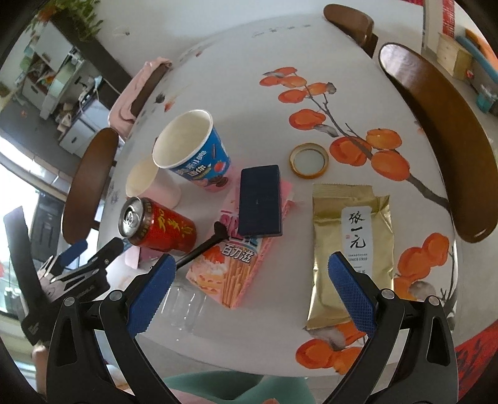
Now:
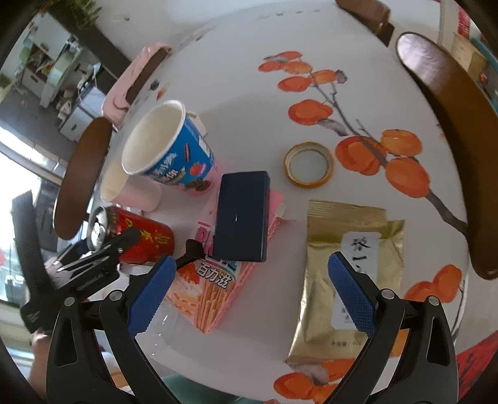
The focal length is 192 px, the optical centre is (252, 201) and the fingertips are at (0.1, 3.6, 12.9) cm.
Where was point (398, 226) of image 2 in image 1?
[385, 201]
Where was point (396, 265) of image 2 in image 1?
[387, 232]
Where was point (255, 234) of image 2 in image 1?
[273, 212]
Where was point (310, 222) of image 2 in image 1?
[315, 202]
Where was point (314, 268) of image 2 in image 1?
[321, 240]
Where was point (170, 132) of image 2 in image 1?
[201, 133]
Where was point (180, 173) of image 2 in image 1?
[207, 168]
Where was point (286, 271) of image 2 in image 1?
[299, 244]
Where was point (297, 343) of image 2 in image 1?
[313, 308]
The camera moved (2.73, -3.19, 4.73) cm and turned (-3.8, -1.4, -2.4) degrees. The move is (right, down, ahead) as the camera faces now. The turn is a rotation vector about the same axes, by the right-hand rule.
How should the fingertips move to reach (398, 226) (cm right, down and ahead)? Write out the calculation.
Match in image 1: (385, 201)
Lens distortion: too large to triangulate
Depth by eye ≈ 14.9 cm
Right of the camera ≈ 14.6 cm
Down from the camera ≈ 2.5 cm
From the fingertips = (right, down, depth) − fingertips = (14.6, 2.5, 14.9) − (0.1, 3.6, 12.9) = (14.5, -1.1, 2.0) cm
Between the fingers? no
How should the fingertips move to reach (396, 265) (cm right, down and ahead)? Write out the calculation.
Match in image 1: (387, 232)
Lens distortion: too large to triangulate
Depth by eye ≈ 14.6 cm
Right of the camera ≈ 14.6 cm
Down from the camera ≈ 6.5 cm
From the fingertips = (right, down, depth) − fingertips = (14.6, 6.5, 14.6) − (0.1, 3.6, 12.9) = (14.5, 2.9, 1.7) cm
Between the fingers? no
